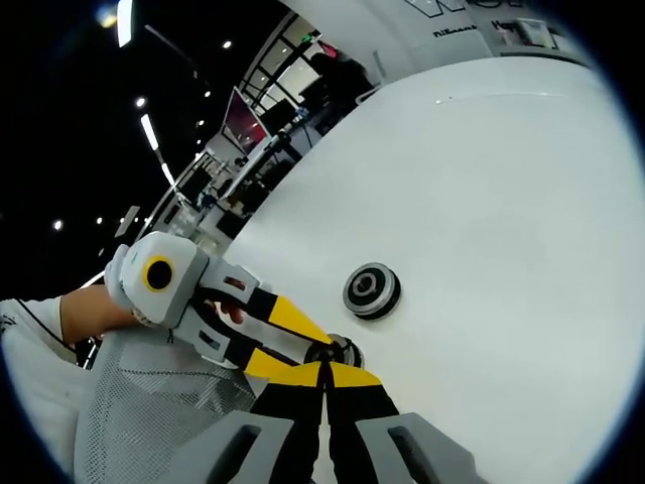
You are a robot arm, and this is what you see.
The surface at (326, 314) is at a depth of 18.5 cm.
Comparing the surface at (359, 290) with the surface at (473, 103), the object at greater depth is the surface at (473, 103).
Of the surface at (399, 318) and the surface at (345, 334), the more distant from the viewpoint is the surface at (345, 334).
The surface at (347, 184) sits 31.4 cm from the camera.
